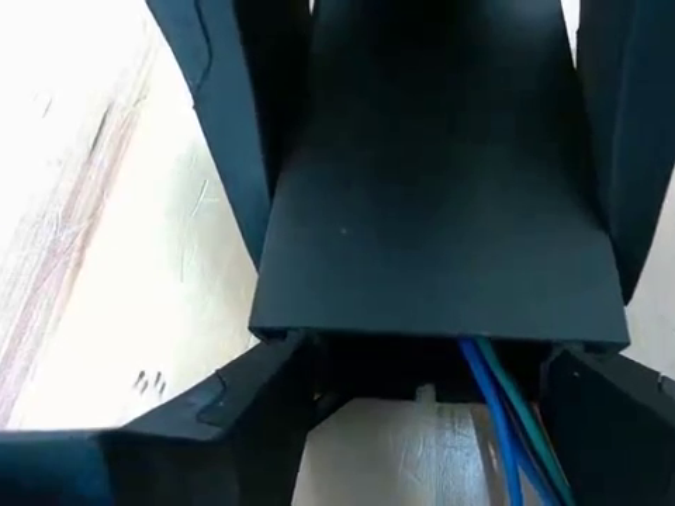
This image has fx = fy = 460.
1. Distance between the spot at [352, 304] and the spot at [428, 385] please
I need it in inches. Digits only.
1.8
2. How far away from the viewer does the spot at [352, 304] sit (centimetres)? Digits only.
7.4
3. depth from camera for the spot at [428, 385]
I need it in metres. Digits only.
0.107
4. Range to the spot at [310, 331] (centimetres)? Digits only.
7.5
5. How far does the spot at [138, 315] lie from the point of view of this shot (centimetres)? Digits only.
12.4
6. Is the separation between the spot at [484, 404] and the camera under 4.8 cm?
no
